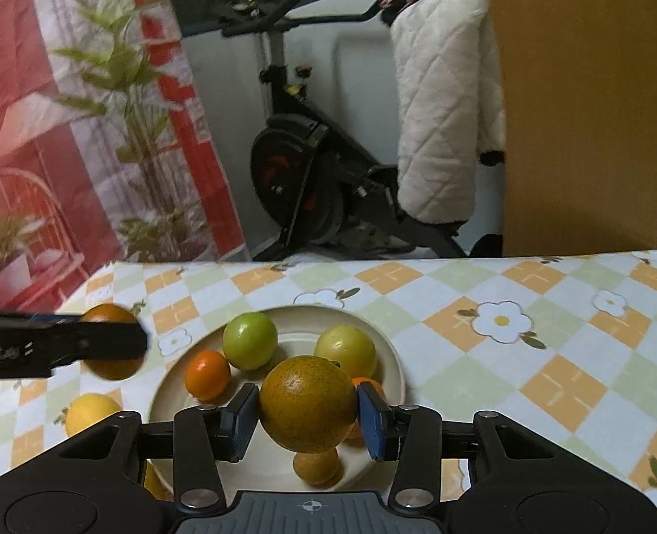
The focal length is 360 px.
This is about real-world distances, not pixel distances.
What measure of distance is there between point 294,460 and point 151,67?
3.461 feet

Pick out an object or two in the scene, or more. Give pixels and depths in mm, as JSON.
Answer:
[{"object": "yellow fruit", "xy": [89, 412], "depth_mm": 221}, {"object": "tablecloth", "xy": [544, 355], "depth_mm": 248}, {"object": "cream plate", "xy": [393, 355], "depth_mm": 252}]

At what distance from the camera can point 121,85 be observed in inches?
31.13

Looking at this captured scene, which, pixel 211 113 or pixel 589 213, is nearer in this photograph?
pixel 589 213

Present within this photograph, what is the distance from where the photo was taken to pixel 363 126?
1.312 m

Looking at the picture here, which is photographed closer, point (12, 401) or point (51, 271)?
point (12, 401)

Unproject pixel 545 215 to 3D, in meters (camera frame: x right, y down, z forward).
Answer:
(0.313, -0.082, 0.458)

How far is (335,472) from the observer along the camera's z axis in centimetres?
19.5

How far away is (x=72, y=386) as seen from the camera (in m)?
0.322

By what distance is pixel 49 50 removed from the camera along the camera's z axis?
23.66 inches

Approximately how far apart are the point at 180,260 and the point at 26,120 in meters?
0.647

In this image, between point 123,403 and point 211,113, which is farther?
point 211,113

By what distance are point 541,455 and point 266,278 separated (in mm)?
392

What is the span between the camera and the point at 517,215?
49.3 cm

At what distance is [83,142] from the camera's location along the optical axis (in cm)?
76.5

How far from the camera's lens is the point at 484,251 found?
1.095 m

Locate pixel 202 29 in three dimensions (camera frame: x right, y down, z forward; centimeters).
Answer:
(-49.4, -100.1, 121.3)

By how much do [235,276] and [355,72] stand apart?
3.494ft
